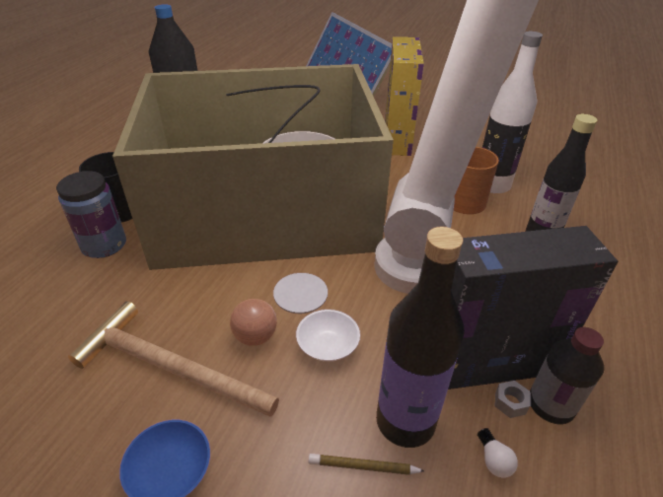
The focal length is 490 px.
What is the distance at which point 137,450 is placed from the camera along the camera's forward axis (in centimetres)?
57.3

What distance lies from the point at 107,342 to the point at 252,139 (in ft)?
1.65

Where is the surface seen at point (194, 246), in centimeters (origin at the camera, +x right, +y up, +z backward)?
(-22.5, 0.4, -80.3)

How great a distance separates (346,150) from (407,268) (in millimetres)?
212

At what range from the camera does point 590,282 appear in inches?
21.85

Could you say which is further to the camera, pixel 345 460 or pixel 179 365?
pixel 179 365

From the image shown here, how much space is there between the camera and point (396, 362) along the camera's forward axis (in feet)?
1.66

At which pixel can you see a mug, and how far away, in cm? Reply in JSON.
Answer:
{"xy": [476, 182], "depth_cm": 90.5}

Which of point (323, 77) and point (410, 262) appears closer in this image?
point (410, 262)

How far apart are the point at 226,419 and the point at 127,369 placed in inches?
6.55

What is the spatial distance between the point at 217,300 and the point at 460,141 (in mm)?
434

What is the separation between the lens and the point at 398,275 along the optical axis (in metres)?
0.77

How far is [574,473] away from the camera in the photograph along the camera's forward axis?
22.69 inches

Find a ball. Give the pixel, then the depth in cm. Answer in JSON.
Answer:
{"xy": [253, 321], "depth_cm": 66.6}

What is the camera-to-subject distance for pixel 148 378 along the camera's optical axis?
2.181ft

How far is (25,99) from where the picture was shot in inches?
52.08

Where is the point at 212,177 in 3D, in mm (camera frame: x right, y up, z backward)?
(-176, 105, -724)

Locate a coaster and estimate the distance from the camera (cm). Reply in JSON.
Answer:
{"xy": [300, 293], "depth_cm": 78.3}

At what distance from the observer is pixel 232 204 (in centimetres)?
75.9

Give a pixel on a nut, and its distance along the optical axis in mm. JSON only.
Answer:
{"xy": [515, 392], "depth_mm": 646}
